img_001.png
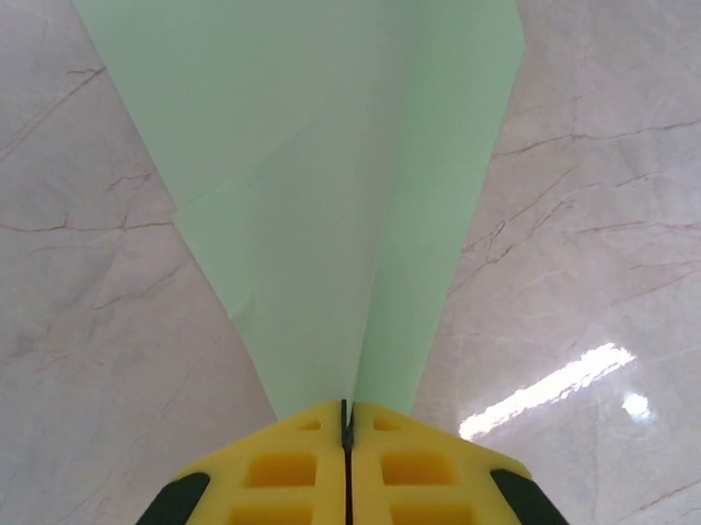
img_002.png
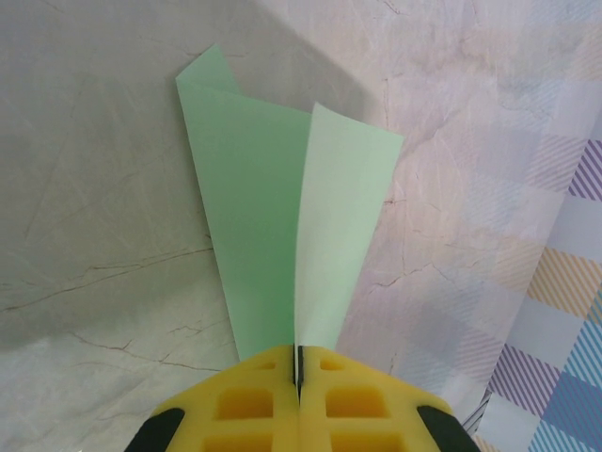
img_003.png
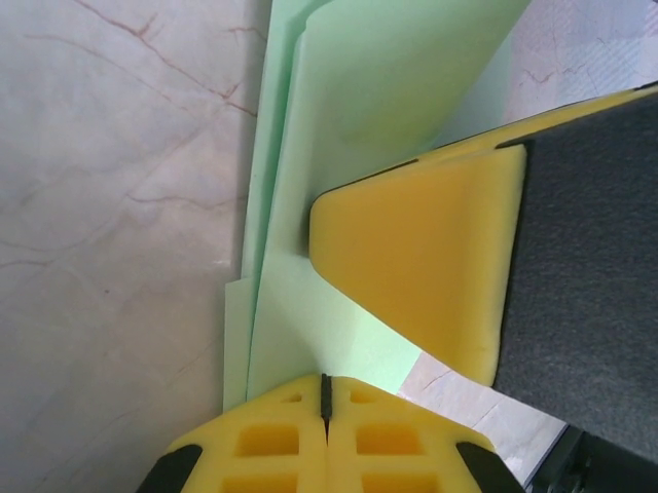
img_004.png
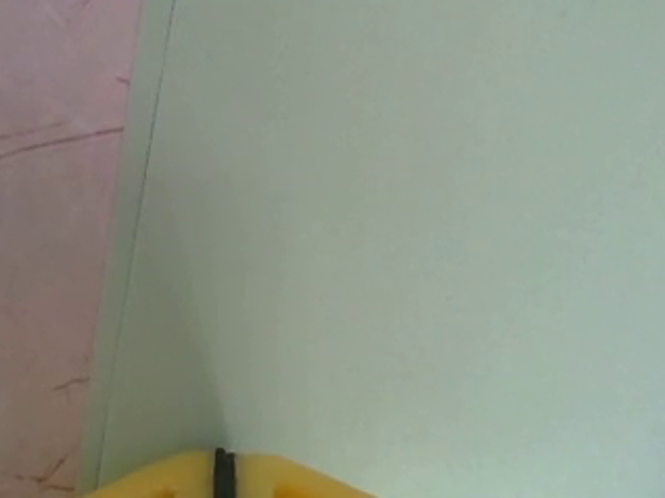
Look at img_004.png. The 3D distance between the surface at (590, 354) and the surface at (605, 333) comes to 4 millimeters.
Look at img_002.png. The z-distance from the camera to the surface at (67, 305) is 87 millimeters.
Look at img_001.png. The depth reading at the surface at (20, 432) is 107 millimeters.
